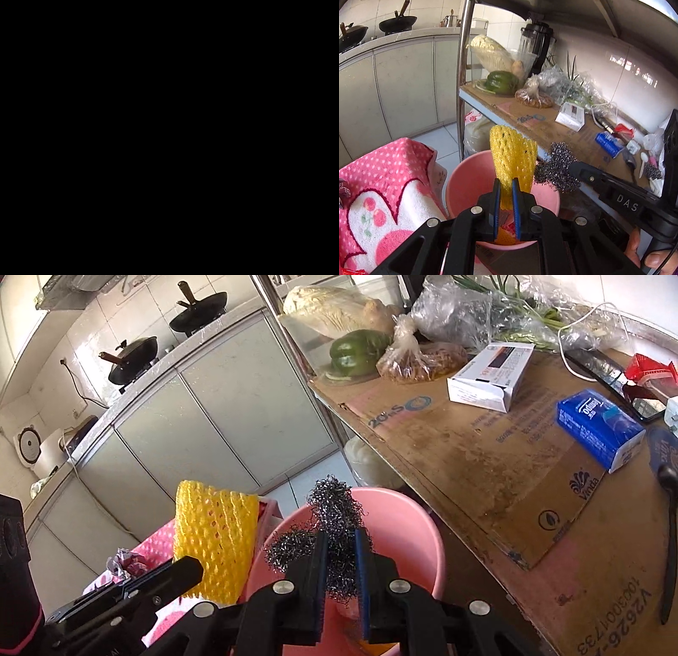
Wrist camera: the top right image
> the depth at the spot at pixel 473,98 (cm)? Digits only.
44.1
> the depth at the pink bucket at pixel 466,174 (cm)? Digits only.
30.0
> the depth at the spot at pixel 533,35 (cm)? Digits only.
44.7
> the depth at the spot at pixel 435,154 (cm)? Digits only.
33.2
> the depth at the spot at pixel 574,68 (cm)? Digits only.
53.1
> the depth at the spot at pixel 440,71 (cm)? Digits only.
80.6
